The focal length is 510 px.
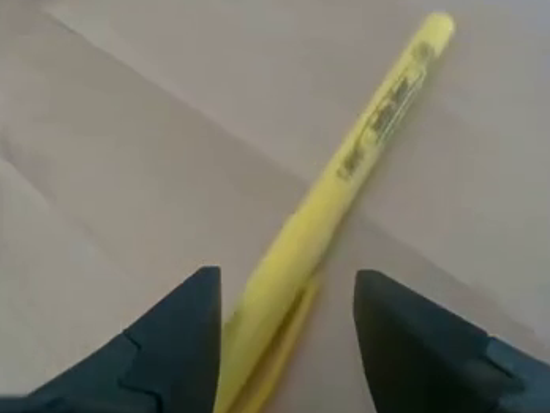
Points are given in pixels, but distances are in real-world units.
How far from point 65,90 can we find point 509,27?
0.454 ft

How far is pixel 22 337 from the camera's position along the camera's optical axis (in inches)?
4.84

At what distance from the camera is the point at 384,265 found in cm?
12.1

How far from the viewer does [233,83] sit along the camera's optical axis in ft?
0.510

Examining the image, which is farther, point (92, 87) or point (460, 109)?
point (92, 87)

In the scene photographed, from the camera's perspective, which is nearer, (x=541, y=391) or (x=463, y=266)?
(x=541, y=391)

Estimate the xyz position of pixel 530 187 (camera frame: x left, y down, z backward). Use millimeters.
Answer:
(-62, -5, -127)

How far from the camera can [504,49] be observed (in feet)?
0.489

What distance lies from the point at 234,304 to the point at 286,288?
1.4 centimetres

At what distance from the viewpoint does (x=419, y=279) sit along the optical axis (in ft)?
0.390

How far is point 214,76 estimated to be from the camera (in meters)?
0.158

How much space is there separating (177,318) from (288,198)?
62mm

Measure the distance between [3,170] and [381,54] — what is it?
0.390 feet

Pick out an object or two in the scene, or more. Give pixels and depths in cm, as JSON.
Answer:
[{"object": "yellow plastic pen", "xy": [350, 181], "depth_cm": 12.9}]

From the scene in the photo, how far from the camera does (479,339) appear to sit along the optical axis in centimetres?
7.4

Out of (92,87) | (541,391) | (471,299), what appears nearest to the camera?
(541,391)

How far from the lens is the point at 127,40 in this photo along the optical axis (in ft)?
0.561

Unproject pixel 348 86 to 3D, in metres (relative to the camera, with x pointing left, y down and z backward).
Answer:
(-0.021, -0.035, -0.150)
